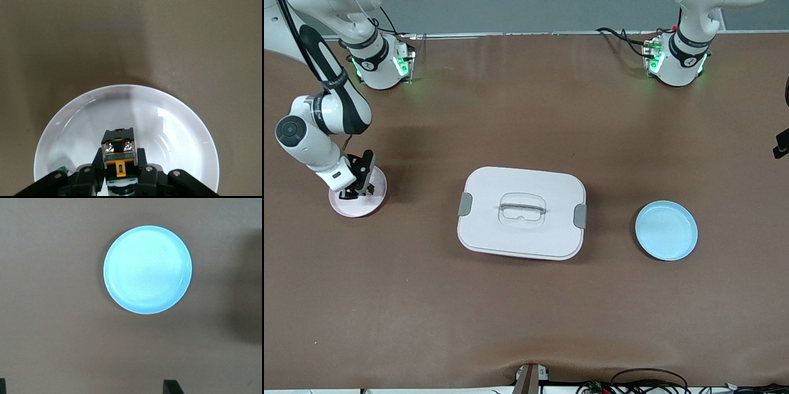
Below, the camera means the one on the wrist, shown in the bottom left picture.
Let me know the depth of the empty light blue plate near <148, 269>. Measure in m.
The distance between the lens and the empty light blue plate near <148, 269> is 0.576 meters.
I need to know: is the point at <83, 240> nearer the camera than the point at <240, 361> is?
yes
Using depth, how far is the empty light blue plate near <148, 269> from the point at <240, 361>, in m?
The empty light blue plate near <148, 269> and the point at <240, 361> are 0.309 meters apart.
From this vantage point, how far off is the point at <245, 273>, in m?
Relative to the camera, the point at <245, 273> sits at a depth of 0.611 meters.
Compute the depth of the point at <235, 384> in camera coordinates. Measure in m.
The z-distance from the camera to the point at <235, 384> is 0.658 meters.
